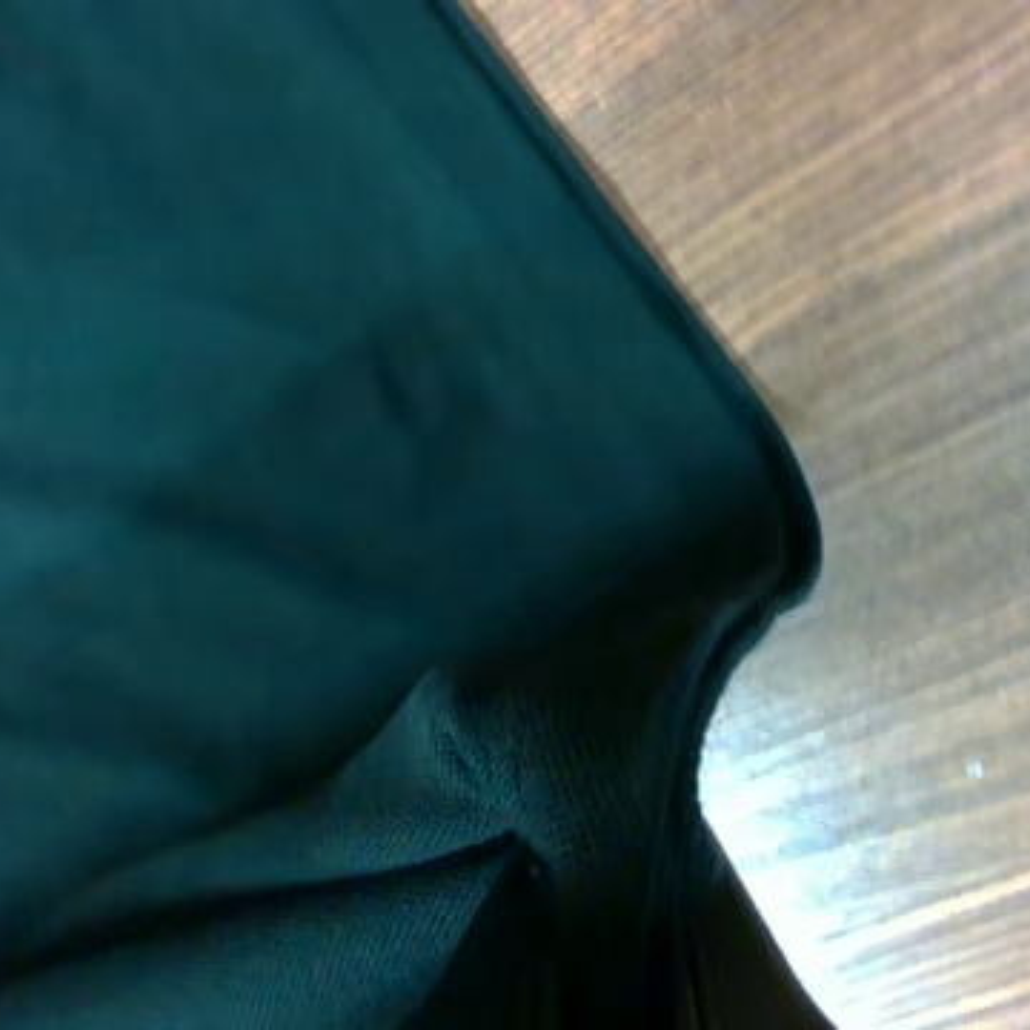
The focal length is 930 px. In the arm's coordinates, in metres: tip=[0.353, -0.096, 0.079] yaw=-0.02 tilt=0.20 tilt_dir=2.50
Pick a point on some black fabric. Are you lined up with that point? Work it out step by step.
Black fabric: pixel (276, 530)
Where the gripper would land: (710, 555)
Gap right in the picture ≈ -0.092 m
Gap up in the picture ≈ -0.002 m
Picture right, in the arm's axes = (cos(yaw), sin(yaw)) = (cos(-0.02), sin(-0.02)) = (1.000, -0.020)
Picture up, in the arm's axes = (-sin(yaw), cos(yaw)) = (0.020, 1.000)
Move = gap right * picture right + gap up * picture up = -0.092 * (1.000, -0.020) + (-0.002) * (0.020, 1.000) = (-0.092, 0.000) m
Target = tip + move = (0.353, -0.096) + (-0.092, 0.000) = (0.261, -0.096) m
Distance to move = sqrt((-0.092)^2 + 0.000^2) = 0.092 m
Lined up (within 0.02 m)? 0.092 >= 0.02, so no
